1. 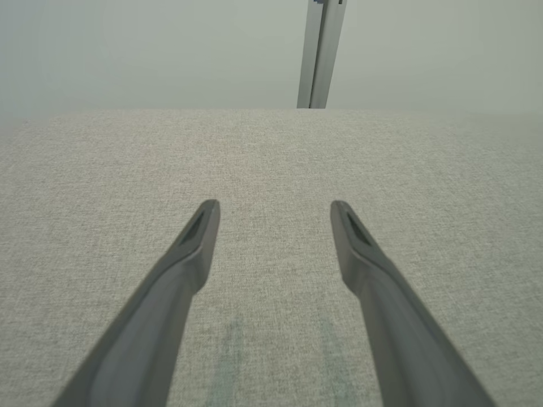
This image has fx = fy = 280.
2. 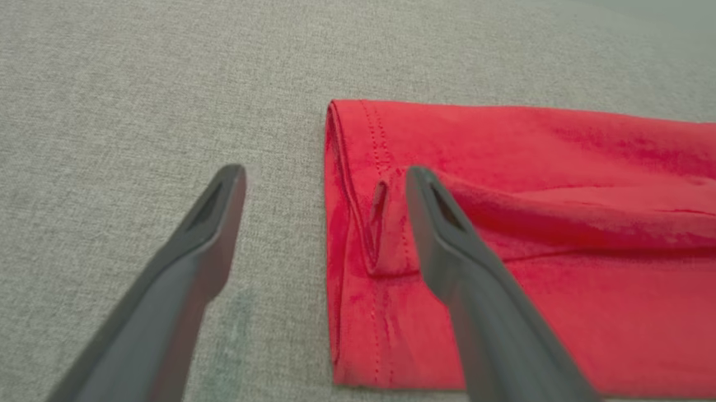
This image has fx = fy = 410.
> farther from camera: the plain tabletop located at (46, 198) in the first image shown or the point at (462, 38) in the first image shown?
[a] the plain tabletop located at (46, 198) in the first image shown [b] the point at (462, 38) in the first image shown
[b]
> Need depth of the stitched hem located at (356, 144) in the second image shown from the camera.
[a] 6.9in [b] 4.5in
[a]
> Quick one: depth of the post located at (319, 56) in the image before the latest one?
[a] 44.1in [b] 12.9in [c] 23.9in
[c]
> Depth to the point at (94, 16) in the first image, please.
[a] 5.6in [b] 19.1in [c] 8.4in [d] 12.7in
[b]
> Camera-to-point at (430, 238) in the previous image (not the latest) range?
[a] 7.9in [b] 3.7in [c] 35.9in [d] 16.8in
[a]
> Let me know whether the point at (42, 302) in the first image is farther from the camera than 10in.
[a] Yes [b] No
[b]
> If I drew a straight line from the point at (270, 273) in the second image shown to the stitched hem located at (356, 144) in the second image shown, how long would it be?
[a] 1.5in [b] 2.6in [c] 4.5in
[b]
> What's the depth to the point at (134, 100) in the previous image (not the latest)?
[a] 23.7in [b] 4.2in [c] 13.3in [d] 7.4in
[a]
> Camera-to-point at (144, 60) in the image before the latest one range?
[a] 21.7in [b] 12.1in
[a]
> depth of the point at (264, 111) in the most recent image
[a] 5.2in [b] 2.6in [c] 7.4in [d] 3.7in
[c]
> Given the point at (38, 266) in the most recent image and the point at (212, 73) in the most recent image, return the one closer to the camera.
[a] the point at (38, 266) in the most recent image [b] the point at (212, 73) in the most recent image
[a]
